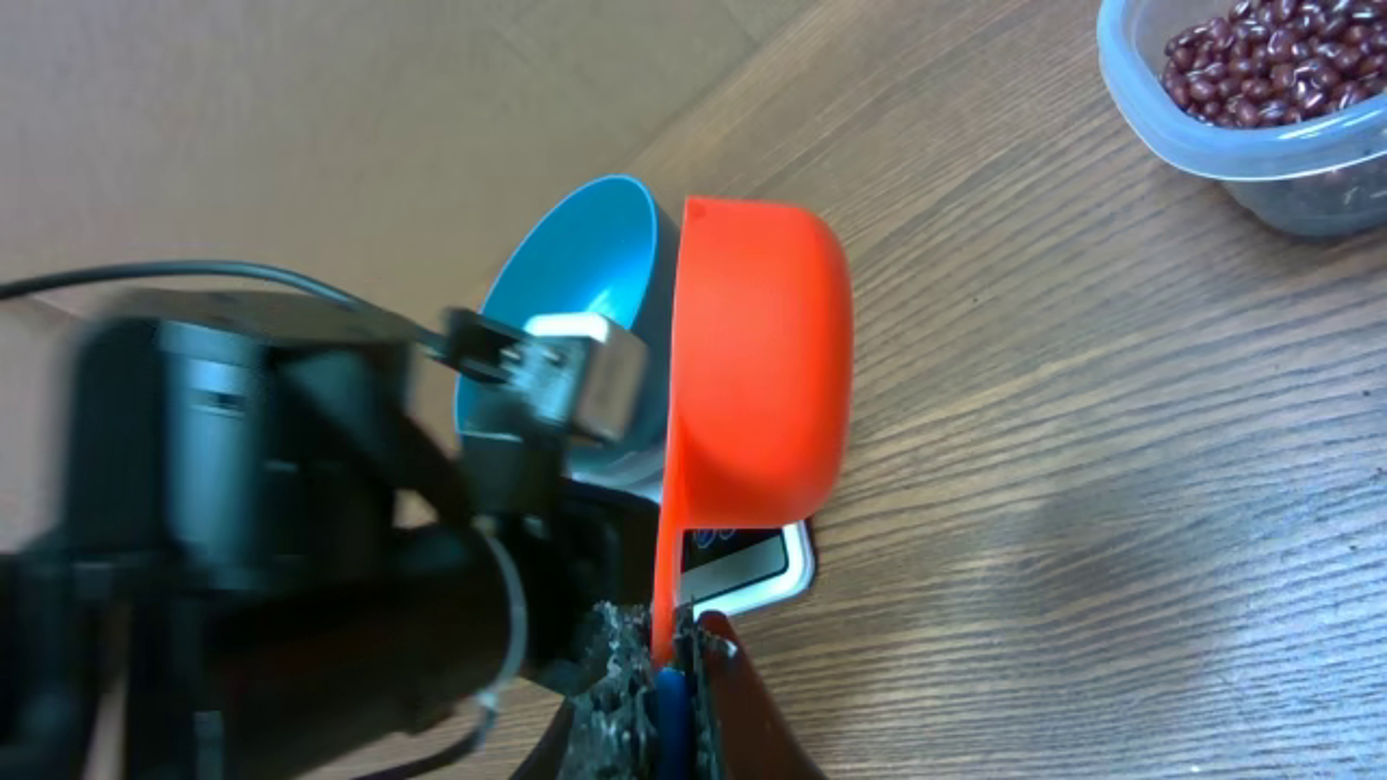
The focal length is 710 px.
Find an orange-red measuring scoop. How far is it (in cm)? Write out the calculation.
Pixel: (757, 356)
Edge pixels: (670, 426), (843, 438)
Apparent size = √((843 − 670)² + (438 − 426)²) = 173 px
True size ≈ 2.5 cm
Distance from the camera = focal length × true size ÷ apparent size = 710 × 2.5 ÷ 173 = 10.3 cm
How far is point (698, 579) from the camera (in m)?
0.336
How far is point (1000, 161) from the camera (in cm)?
33.8
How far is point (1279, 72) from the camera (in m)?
0.214
